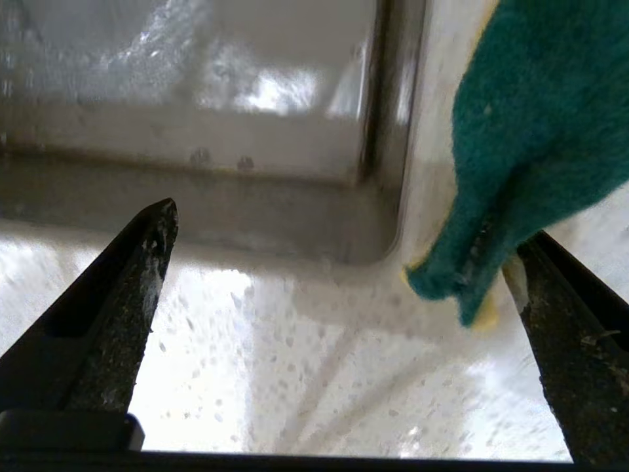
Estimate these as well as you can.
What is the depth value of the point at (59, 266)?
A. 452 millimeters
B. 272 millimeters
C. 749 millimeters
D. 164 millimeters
D
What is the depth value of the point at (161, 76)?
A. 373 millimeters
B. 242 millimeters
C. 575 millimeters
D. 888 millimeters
A
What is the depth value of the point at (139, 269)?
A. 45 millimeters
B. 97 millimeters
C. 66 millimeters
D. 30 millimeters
B
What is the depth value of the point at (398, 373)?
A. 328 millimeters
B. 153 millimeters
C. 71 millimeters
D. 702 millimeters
B
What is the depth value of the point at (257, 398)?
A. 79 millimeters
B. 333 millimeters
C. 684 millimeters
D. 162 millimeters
D
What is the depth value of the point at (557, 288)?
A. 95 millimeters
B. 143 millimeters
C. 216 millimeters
A
